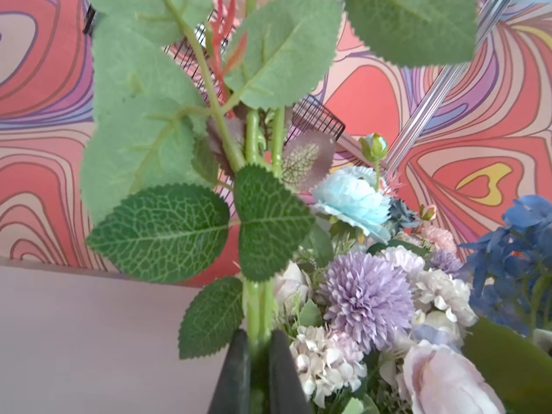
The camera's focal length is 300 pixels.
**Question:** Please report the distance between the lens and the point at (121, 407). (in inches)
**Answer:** Approx. 15.5 in.

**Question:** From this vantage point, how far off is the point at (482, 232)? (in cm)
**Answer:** Approx. 69.0 cm.

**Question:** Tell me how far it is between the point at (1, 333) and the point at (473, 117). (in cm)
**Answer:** Approx. 99.7 cm.

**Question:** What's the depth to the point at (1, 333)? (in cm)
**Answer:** Approx. 37.3 cm.

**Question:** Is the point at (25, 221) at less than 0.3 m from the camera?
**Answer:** No.

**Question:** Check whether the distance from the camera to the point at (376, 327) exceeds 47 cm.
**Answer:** No.

